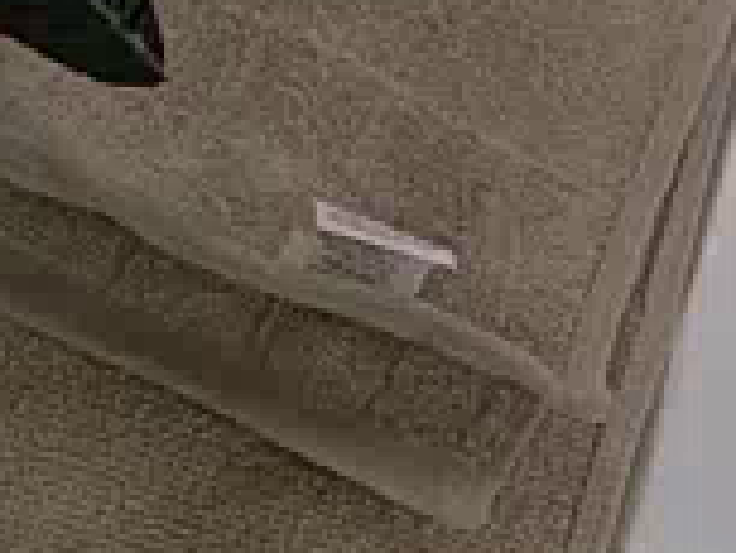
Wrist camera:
**Question:** How much distance separates the camera from the surface at (242, 199)? Use meters. No need to be exact.
**Answer:** 0.23 m from the camera.

**Question:** Give me the range from the camera to the surface at (204, 247). Use meters. No need to be exact.
**Answer:** It's 0.22 m away.

**Question:** What is the distance between the camera and the surface at (594, 372)? Use meters. No need to be exact.
**Answer:** Approximately 0.23 m.

**Question:** How much distance separates the camera from the surface at (242, 84)? Use meters. No need to be exact.
**Answer:** I'd say 0.24 m.

